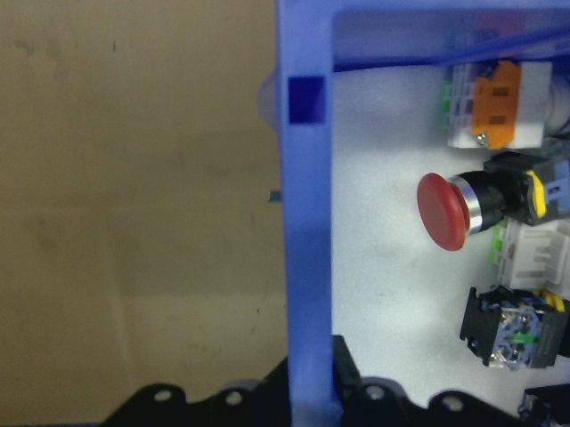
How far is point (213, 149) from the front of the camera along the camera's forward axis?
308mm

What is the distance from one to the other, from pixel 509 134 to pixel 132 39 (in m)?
0.25

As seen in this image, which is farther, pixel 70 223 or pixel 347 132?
pixel 70 223

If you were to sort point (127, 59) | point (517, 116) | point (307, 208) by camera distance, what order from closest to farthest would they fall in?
1. point (307, 208)
2. point (517, 116)
3. point (127, 59)

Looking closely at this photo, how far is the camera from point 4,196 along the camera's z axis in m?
0.32

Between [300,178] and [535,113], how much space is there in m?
0.16

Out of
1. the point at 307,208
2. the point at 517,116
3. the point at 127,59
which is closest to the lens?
the point at 307,208

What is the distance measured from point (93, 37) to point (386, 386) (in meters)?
0.29

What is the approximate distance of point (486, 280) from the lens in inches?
9.52

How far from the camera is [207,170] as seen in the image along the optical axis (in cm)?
31.2

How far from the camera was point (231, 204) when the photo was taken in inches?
12.49

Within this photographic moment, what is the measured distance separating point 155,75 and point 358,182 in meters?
0.17

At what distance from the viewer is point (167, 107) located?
0.980 feet

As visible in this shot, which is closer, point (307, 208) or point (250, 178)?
point (307, 208)

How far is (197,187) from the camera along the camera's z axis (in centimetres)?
31.4

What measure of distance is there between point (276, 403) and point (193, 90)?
0.785 feet

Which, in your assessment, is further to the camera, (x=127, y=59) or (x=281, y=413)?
(x=127, y=59)

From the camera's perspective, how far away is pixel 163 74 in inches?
11.47

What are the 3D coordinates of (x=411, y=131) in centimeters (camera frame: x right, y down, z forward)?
(6.5, -4.4, 22.0)

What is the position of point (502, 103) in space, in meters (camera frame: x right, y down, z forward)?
(0.102, -0.052, 0.195)

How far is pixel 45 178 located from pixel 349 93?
0.23 metres

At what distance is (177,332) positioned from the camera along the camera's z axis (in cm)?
34.8

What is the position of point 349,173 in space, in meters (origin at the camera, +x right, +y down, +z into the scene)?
(0.033, -0.022, 0.226)
